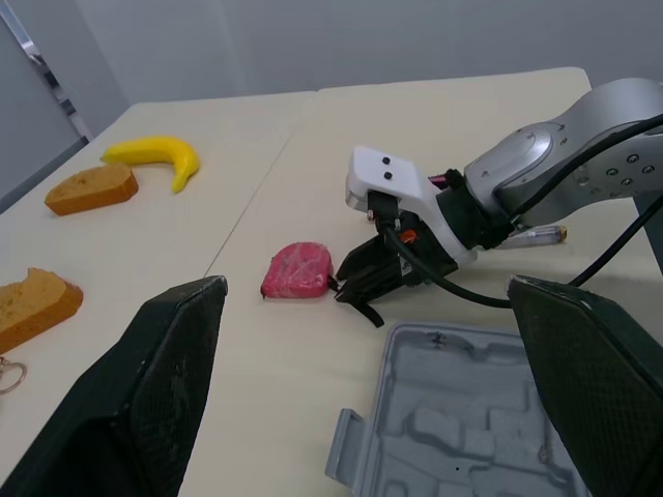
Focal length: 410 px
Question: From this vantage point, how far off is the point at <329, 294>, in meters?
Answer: ~0.356m

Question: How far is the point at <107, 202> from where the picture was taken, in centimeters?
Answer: ~54.9cm

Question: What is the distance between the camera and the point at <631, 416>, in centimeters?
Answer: ~6.1cm

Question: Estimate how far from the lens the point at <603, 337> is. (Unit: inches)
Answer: ~2.7in

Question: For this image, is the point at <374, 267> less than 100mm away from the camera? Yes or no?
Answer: no

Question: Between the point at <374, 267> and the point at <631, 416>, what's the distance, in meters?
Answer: ~0.248m

